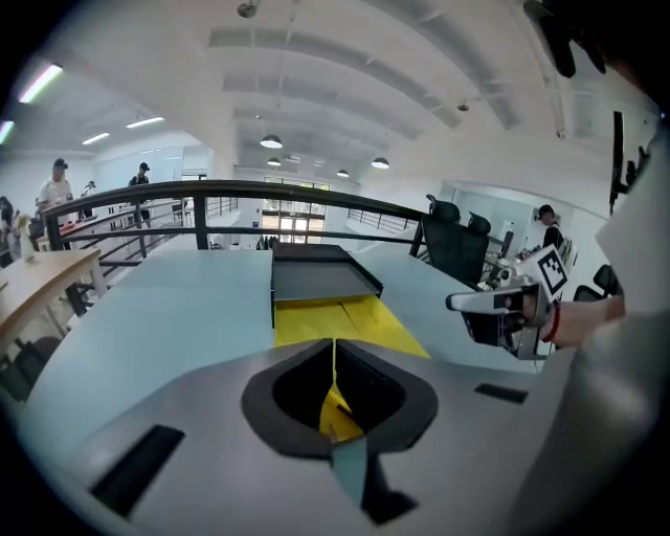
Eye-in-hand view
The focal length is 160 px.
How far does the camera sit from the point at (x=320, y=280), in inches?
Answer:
12.8
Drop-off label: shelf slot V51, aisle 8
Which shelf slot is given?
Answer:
Slot V51
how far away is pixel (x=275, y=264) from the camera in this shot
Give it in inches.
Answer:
13.9
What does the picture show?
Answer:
A fisheye view from a gripper over a pale table with a black and yellow object on it, in a bright white room with a black railing and several people.
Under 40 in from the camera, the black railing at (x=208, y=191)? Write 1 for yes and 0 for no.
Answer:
1
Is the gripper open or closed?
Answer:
The gripper looks closed or nearly closed.
